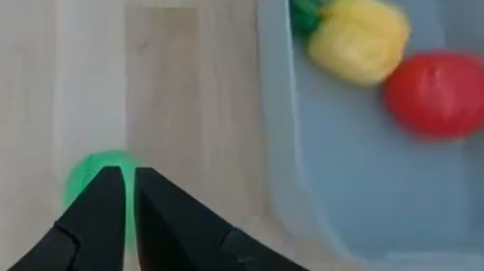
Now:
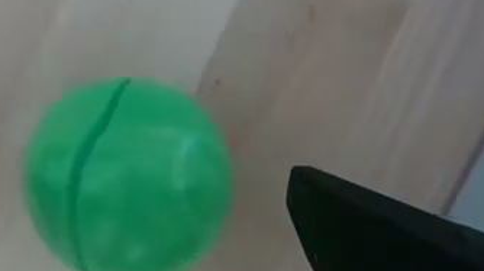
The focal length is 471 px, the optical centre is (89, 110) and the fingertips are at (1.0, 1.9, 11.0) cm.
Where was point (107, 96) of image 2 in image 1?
[85, 166]
